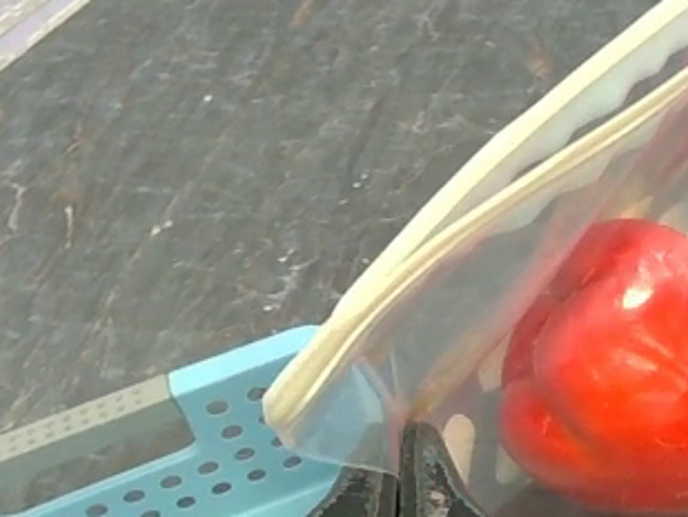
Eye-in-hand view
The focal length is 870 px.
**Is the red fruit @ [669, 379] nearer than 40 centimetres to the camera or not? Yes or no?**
Yes.

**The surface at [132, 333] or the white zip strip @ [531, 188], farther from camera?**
The surface at [132, 333].

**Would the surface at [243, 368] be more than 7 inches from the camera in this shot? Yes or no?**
Yes.

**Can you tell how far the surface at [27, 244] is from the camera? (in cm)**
49 centimetres.

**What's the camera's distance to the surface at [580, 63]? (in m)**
0.51 metres.

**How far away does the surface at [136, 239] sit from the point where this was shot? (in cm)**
48 centimetres.

